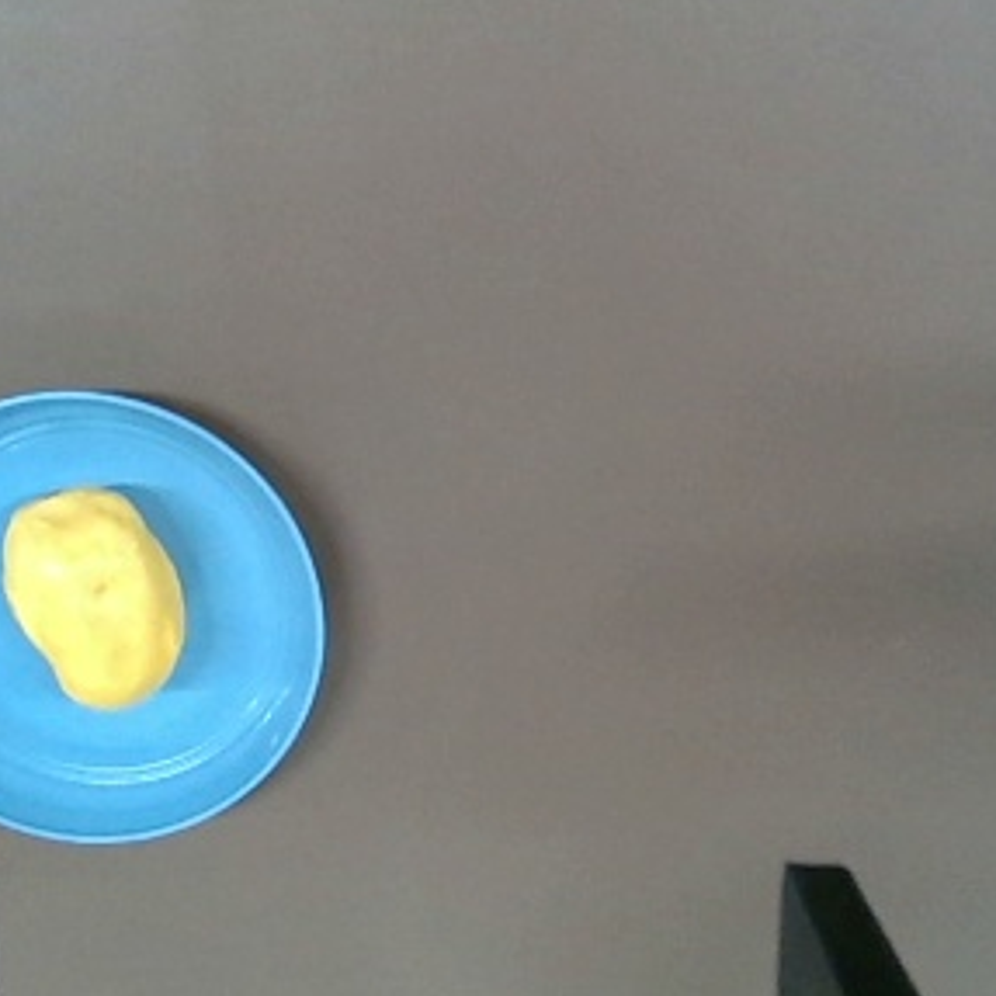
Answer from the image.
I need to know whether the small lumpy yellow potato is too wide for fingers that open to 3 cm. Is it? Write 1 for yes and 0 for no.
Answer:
1
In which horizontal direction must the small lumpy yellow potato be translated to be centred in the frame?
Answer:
right
